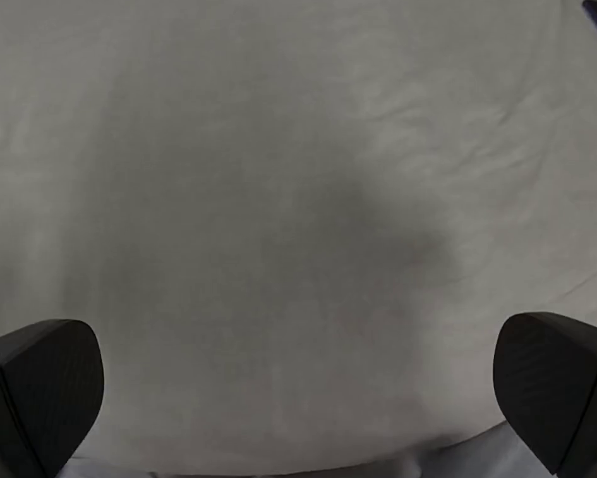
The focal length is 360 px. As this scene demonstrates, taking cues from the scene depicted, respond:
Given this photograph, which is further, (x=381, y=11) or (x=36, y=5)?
(x=36, y=5)

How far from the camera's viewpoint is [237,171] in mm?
275

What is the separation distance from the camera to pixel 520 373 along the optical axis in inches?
3.06

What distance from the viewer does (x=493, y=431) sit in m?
0.200

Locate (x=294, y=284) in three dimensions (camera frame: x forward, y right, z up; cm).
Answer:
(24.4, -0.3, -3.1)

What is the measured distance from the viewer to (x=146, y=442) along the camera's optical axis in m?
0.212

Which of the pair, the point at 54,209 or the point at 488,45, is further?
the point at 488,45

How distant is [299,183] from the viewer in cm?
26.8

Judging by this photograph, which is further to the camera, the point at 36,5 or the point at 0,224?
the point at 36,5

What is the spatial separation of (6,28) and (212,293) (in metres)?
0.567

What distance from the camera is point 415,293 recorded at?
0.773ft

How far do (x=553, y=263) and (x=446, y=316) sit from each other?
96 millimetres

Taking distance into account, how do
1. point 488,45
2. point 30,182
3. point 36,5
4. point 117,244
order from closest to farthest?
point 117,244 → point 30,182 → point 488,45 → point 36,5

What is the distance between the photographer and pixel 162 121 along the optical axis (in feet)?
0.970

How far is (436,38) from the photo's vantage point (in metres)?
0.309

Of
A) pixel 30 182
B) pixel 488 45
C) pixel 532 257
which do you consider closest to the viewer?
pixel 532 257

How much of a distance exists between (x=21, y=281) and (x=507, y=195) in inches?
15.84

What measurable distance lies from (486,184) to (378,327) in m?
0.139

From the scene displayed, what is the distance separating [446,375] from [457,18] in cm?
35.2

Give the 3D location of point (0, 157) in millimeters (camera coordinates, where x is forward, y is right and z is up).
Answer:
(292, -318, 63)

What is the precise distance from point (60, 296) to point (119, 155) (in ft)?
0.429

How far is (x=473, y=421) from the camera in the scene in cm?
20.4

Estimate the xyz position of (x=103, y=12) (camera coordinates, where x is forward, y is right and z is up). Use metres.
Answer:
(0.365, -0.269, 0.284)
